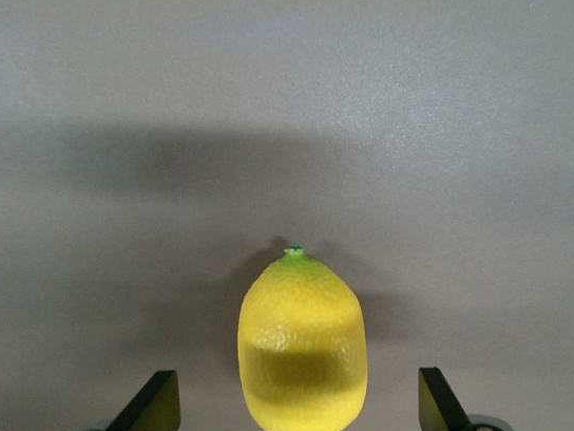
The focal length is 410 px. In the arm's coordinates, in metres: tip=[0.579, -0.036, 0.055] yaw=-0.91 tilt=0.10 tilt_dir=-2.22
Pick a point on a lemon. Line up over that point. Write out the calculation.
Lemon: pixel (301, 340)
Where the gripper would land: (299, 372)
Offset right in the image ≈ 0.001 m
Offset up in the image ≈ 0.013 m
Image right, in the arm's axes = (cos(yaw), sin(yaw)) = (cos(-0.91), sin(-0.91)) = (0.614, -0.790)
Image up, in the arm's axes = (-sin(yaw), cos(yaw)) = (0.790, 0.614)
Move = offset right × image right + offset up × image up = 0.001 × (0.614, -0.790) + 0.013 × (0.790, 0.614) = (0.011, 0.007) m
Target = tip + move = (0.579, -0.036) + (0.011, 0.007) = (0.590, -0.029) m
Distance to move = √(0.011² + 0.007²) = 0.013 m
Already lined up (within 0.02 m)? 0.013 < 0.02, so yes
